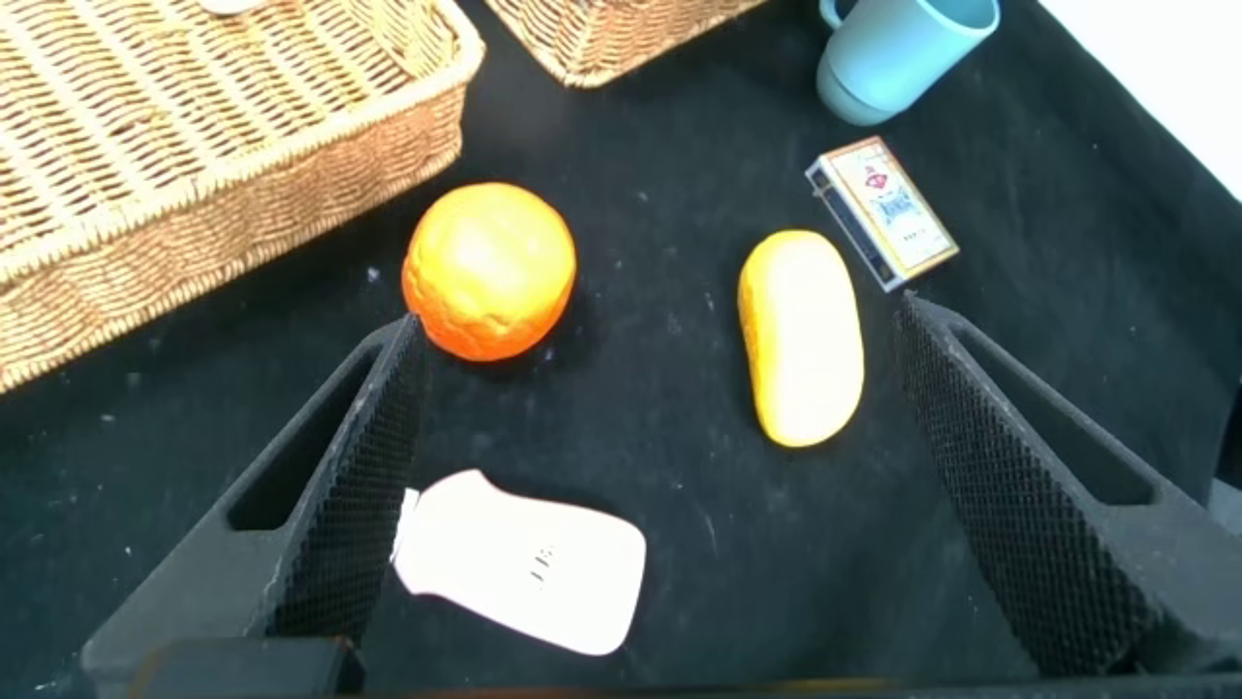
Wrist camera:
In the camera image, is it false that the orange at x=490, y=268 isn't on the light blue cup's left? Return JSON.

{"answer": "yes"}

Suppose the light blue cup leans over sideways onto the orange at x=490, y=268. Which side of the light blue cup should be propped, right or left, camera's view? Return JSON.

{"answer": "left"}

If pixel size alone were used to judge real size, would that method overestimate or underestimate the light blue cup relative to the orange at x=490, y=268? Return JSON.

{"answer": "underestimate"}

